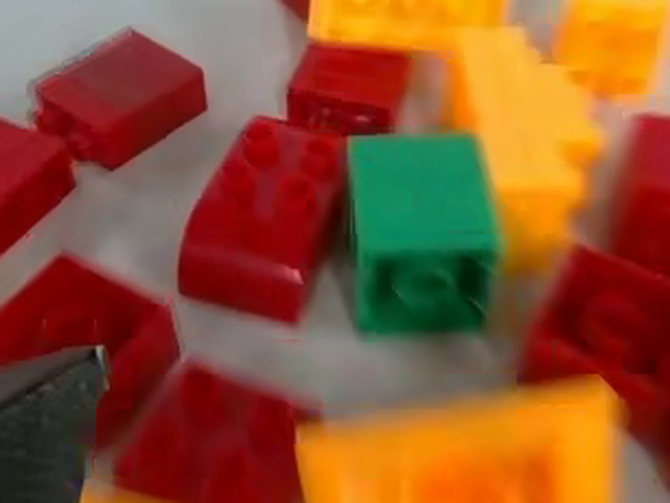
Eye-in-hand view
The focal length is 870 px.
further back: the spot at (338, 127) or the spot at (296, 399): the spot at (338, 127)
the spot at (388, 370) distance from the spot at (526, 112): 3 in
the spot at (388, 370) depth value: 7 in
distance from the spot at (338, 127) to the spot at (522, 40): 2 in
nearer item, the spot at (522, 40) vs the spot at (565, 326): the spot at (565, 326)
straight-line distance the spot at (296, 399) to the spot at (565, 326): 2 in
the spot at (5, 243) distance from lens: 8 in
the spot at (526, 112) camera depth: 8 in
